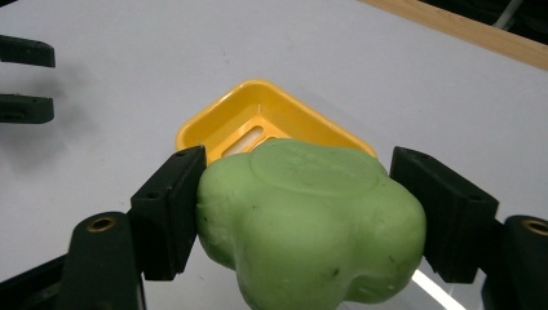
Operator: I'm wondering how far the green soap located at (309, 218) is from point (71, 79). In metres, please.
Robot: Around 0.338 metres
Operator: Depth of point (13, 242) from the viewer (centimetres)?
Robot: Around 20.2 centimetres
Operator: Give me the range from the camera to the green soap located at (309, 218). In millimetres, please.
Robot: Around 62 millimetres
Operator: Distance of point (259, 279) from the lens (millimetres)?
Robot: Around 61 millimetres
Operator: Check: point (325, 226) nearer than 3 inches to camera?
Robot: Yes
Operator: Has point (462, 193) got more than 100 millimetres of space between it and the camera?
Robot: No
